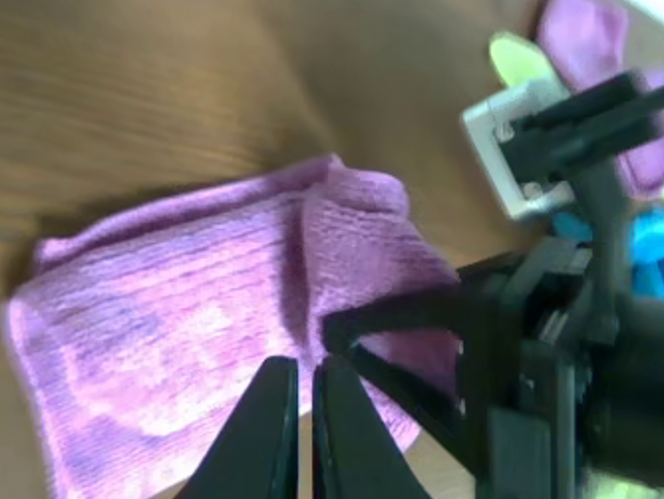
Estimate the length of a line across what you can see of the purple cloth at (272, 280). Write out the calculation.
True span ~ 15.9 cm
Opposite edges: (31, 402), (406, 214)
Span in pixels = sqrt((406 - 31)**2 + (402 - 214)**2) = 419 px
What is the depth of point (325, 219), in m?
0.251
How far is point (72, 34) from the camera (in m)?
0.293
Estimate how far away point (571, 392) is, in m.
0.169
